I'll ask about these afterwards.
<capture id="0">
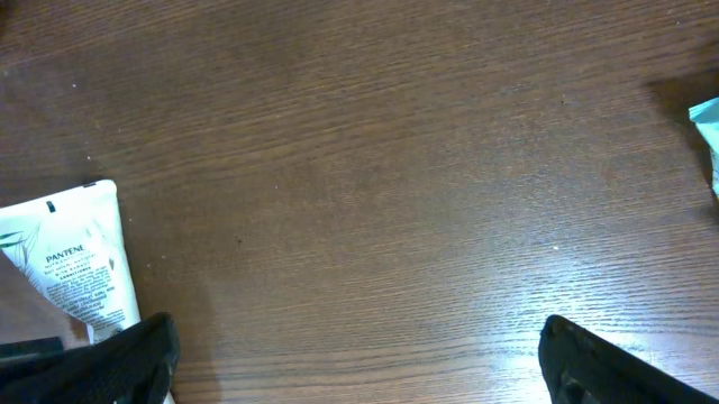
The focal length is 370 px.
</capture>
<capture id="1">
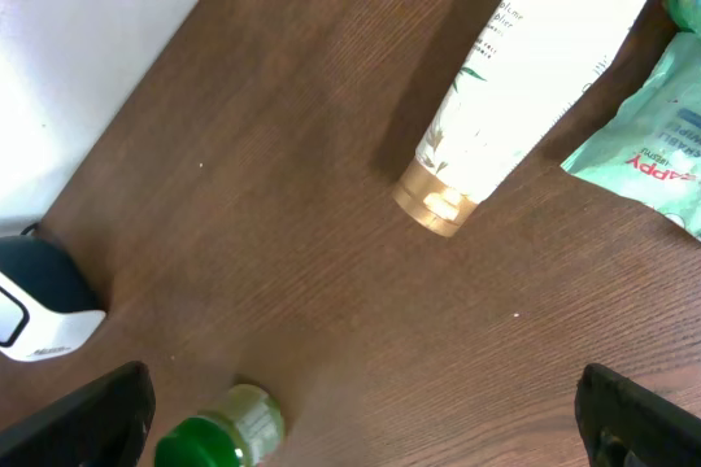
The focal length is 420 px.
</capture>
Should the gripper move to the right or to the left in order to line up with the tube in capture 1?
right

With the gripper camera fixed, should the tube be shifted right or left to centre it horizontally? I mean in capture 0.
right

